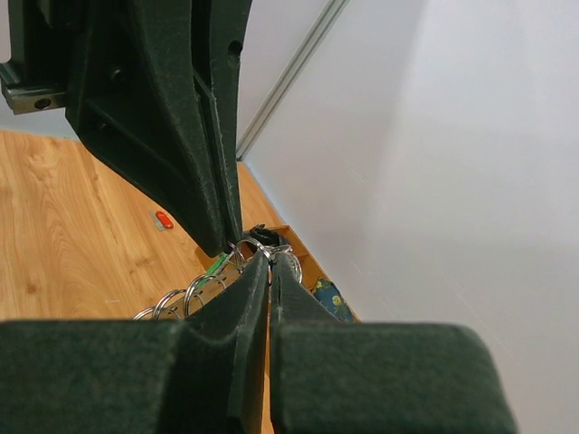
Determine whether the point at (119, 127) is positioned farther from the camera than the point at (20, 188). Answer yes or no.
No.
What's the camera's distance to the point at (528, 48)?
Around 62.4 centimeters.
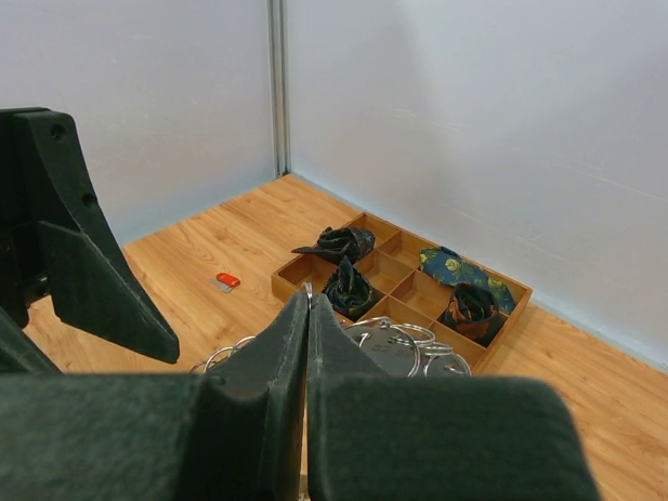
Determine whether the point at (538, 173) is positioned farther from the camera than the point at (626, 141). Answer yes or no.
Yes.
What's the camera's distance to the point at (100, 196)?
Around 80.8 centimeters.
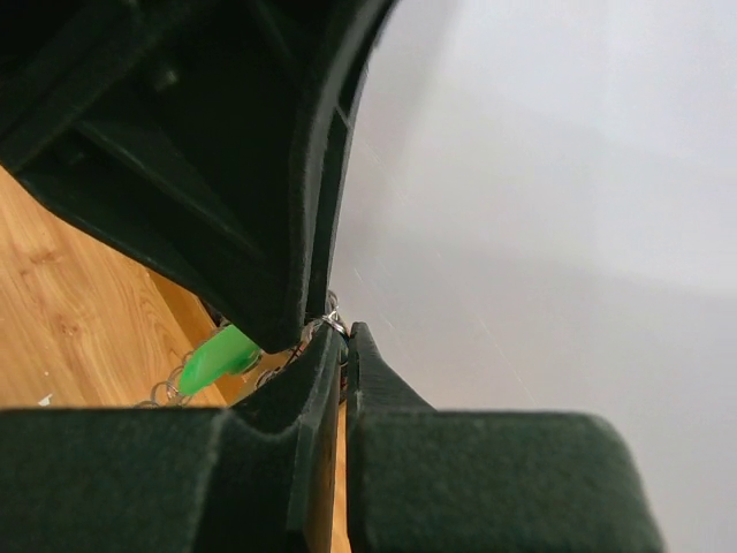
Determine whether the point at (134, 532) is positioned farther from the camera than the point at (464, 123). Answer yes or no.
No.
What's the camera's distance to the point at (431, 101)?
Around 73.6 centimeters.
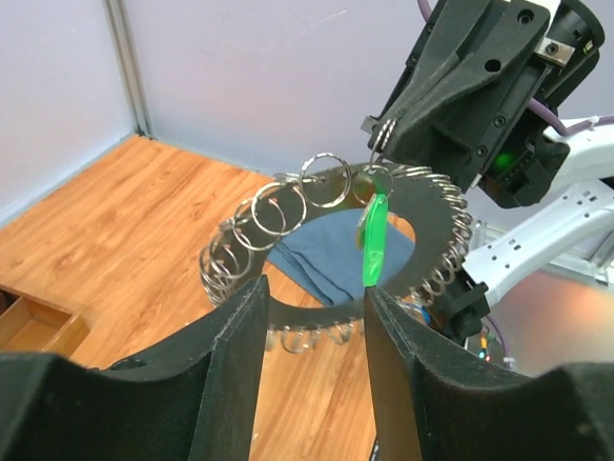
Determine whether the point at (536, 232) is positioned farther from the camera than the point at (385, 158). Answer yes or no.
Yes.
What's the camera's distance to the point at (452, 118)?
Around 21.6 centimeters.
